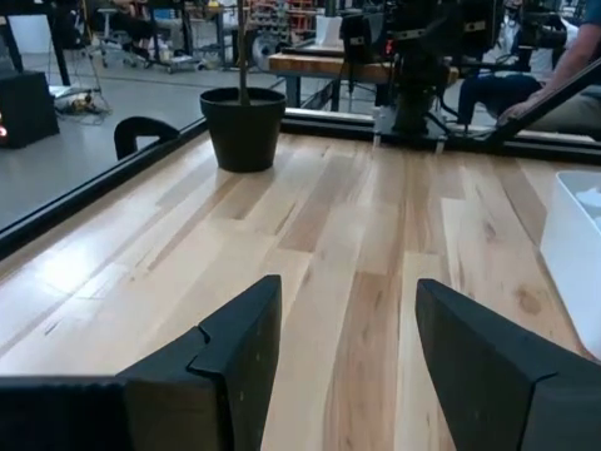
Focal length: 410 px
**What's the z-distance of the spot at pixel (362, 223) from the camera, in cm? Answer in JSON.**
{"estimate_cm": 45.6}

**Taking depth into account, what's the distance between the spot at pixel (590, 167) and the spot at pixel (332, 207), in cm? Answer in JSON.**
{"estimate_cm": 46.6}

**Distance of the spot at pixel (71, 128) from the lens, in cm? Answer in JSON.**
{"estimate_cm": 351.4}

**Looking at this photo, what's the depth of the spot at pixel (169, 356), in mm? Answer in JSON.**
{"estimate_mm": 67}

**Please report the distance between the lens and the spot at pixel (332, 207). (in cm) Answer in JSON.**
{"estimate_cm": 48.9}

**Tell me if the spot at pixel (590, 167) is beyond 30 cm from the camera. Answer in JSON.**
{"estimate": true}

